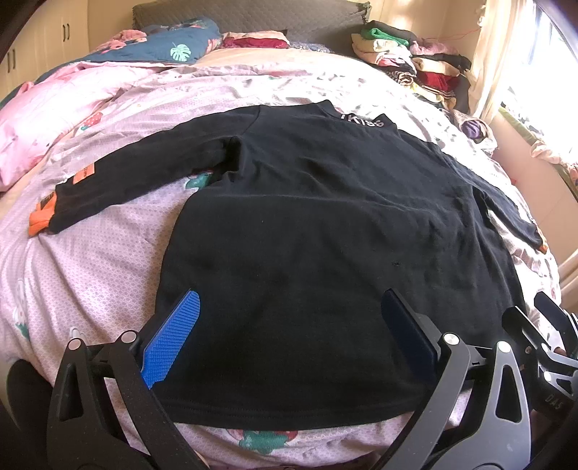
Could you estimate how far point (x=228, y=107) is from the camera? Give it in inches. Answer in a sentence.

The distance between the lens and point (x=228, y=107) is 13.9 inches.

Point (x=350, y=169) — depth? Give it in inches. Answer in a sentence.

Relative to the camera, point (x=350, y=169) sits at a depth of 10.5 inches.

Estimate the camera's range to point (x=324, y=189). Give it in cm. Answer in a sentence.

Point (x=324, y=189) appears at a camera distance of 23.2 centimetres.

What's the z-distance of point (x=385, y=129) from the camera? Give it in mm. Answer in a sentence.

Point (x=385, y=129) has a depth from the camera of 364 millimetres.

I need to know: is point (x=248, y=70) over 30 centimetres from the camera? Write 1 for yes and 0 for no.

1

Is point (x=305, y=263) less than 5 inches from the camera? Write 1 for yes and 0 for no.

0

